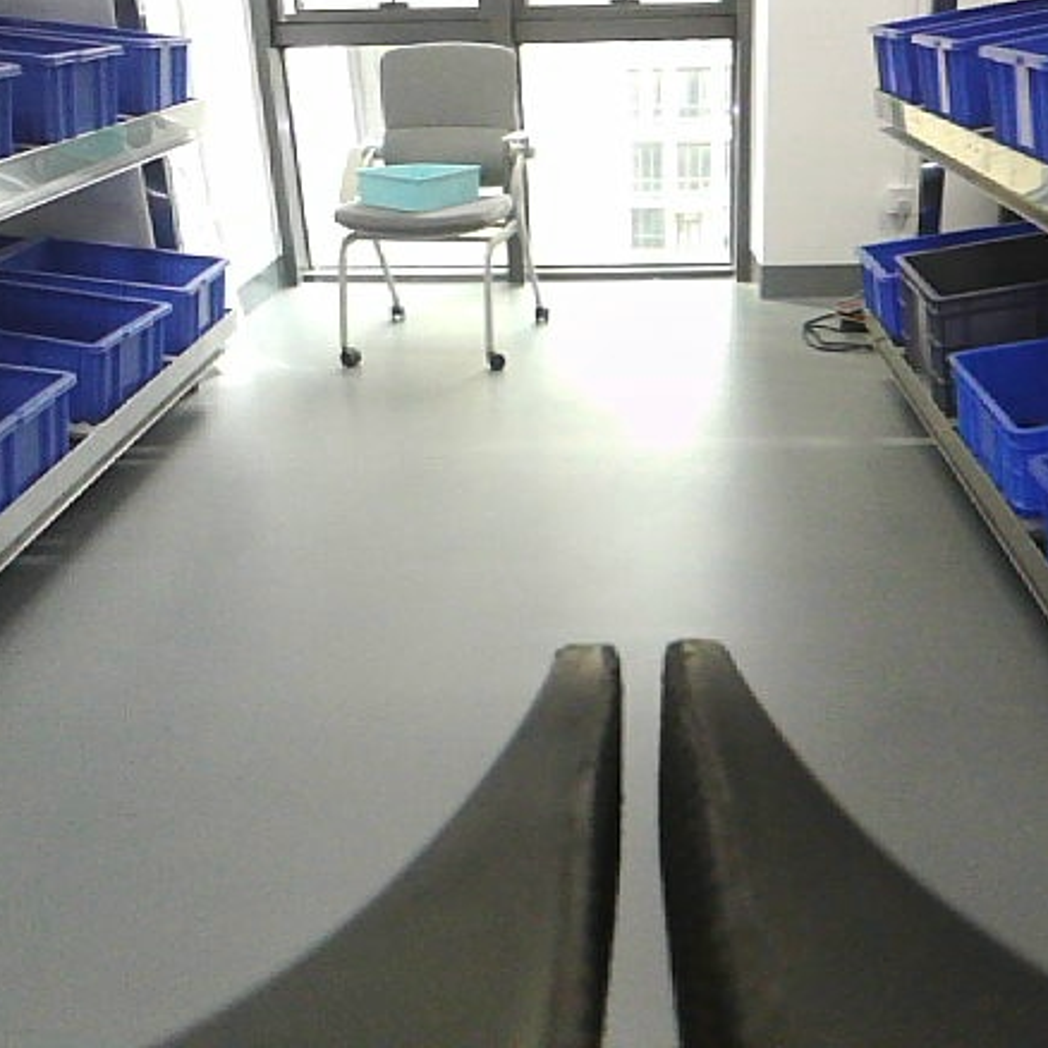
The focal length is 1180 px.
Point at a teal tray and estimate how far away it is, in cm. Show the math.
Pixel: (422, 185)
Endpoints: (357, 187), (479, 187)
Apparent span = 479 − 357 = 122 px
Physical span ≈ 35.8 cm
Depth = focal length × physical span ÷ apparent span = 1180 × 35.8 ÷ 122 = 346.3 cm
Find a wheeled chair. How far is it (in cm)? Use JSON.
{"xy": [431, 101], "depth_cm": 371.2}
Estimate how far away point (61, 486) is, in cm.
221.3
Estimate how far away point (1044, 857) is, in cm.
147.2
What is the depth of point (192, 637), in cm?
204.6
